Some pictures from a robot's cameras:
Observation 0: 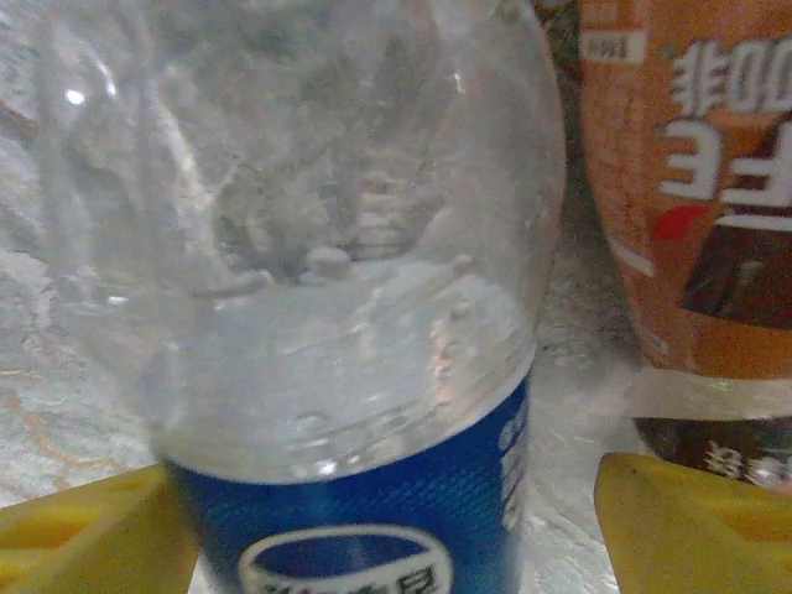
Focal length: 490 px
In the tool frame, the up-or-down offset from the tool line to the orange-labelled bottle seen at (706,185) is 5.9 cm up.
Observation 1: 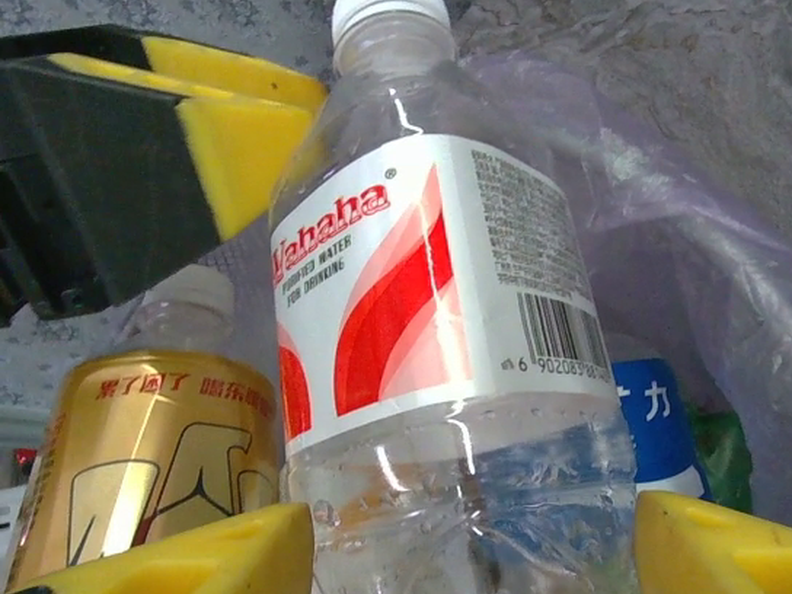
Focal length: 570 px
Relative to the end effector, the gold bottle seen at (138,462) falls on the left.
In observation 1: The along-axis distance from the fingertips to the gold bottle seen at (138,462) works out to 4.9 cm.
